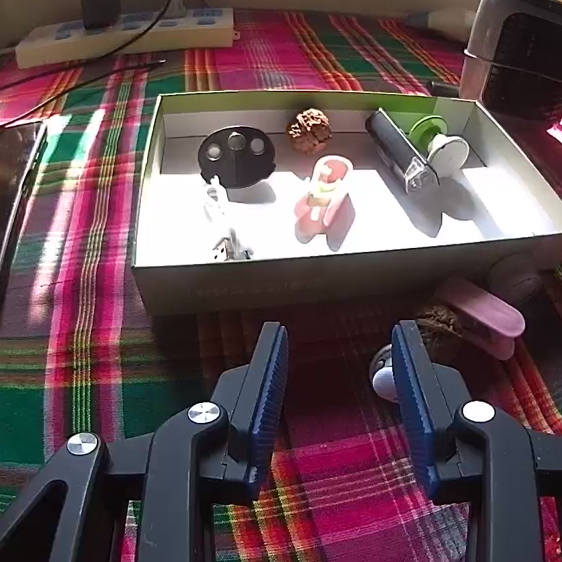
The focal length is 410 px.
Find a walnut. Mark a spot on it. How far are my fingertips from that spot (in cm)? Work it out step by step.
Where the fingertips would meet: pixel (337, 336), depth ≈ 13.1 cm
Walnut: pixel (309, 129), depth ≈ 25.9 cm
Ahead = object depth - fingertip depth = 25.9 - 13.1 = 12.8 cm
Right of the fingertips ≈ -1.8 cm
Down from the fingertips ≈ -9.8 cm
Total distance = √(ahead² + right² + down²) = √(12.8² + (-1.8)² + (-9.8)²) = 16.2 cm
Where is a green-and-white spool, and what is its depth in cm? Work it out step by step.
Position in the image: (443, 146)
Edges: (416, 121), (461, 167)
Size in pixels = √((461 - 416)² + (167 - 121)²) = 64 px
Actual size ≈ 4.5 cm
Distance = focal length × actual size / size in pixels = 410 × 4.5 / 64 = 28.8 cm
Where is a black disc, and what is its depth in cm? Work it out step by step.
Position in the image: (237, 156)
Edges: (197, 160), (274, 155)
Size in pixels = √((274 - 197)² + (160 - 155)²) = 77 px
Actual size ≈ 4.7 cm
Distance = focal length × actual size / size in pixels = 410 × 4.7 / 77 = 25.0 cm
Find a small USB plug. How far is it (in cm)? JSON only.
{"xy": [224, 246], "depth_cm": 19.5}
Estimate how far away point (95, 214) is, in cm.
21.2
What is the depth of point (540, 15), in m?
0.287
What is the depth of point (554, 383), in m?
0.183
